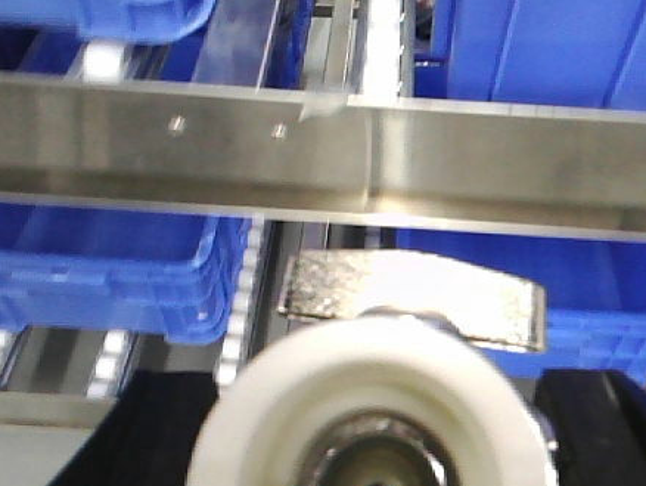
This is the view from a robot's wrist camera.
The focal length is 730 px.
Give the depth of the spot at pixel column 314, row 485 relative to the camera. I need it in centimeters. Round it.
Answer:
10
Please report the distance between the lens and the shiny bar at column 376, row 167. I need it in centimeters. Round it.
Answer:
42
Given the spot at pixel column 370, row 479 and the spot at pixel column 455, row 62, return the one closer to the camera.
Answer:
spot at pixel column 370, row 479
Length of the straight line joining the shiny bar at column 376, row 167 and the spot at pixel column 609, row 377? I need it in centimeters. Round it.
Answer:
32
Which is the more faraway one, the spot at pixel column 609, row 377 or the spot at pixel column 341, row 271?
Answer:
spot at pixel column 341, row 271
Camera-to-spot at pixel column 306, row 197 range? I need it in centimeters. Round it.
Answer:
44
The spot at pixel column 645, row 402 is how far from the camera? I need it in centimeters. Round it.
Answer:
10
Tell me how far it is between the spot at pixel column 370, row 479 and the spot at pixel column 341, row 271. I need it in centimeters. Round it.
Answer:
7
